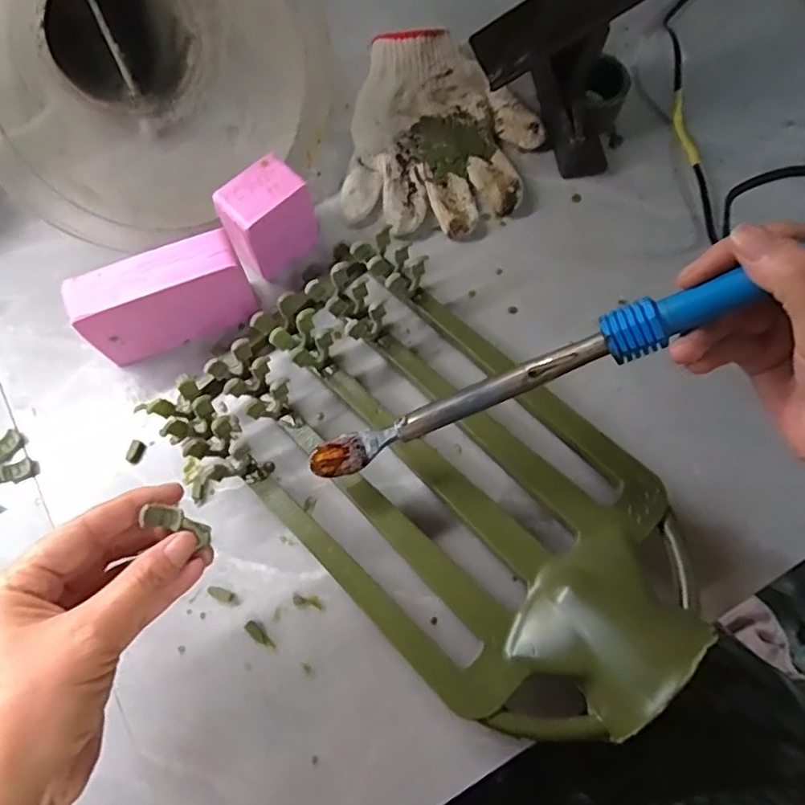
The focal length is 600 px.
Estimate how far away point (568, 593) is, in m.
0.33
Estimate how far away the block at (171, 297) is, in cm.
40.9
